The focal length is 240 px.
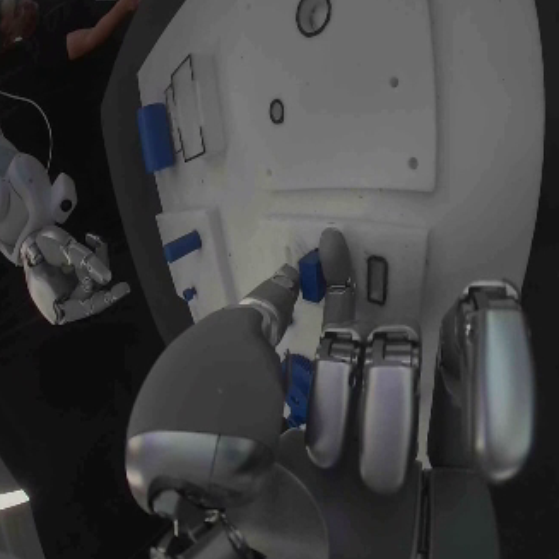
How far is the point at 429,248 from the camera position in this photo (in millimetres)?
102

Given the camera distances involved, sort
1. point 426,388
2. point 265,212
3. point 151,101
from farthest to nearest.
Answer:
point 151,101 → point 265,212 → point 426,388

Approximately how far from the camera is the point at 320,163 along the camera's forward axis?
12.0 cm

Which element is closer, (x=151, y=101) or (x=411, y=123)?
(x=411, y=123)

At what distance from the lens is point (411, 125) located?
82mm

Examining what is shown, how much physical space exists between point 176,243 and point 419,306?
0.685 feet

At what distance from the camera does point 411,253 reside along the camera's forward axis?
0.336 feet

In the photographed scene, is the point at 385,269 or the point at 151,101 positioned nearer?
the point at 385,269

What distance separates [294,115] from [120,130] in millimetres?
451

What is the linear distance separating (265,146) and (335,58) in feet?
0.208

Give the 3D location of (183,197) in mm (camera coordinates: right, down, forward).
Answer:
(-113, -78, 253)

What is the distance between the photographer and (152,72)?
0.218 m

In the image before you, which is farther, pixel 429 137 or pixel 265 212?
pixel 265 212

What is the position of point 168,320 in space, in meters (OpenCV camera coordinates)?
(-0.272, 0.076, 0.520)

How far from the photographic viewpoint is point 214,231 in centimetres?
21.5

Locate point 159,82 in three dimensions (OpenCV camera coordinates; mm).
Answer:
(-141, -183, 214)

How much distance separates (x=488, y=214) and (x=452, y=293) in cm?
3.8

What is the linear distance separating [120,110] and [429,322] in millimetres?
545

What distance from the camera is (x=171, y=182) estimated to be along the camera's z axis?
0.857ft

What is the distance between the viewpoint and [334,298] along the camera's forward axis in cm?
12.1

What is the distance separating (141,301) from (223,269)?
539 mm

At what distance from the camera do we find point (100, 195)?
0.509m

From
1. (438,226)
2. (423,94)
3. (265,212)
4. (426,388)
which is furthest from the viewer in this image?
(265,212)
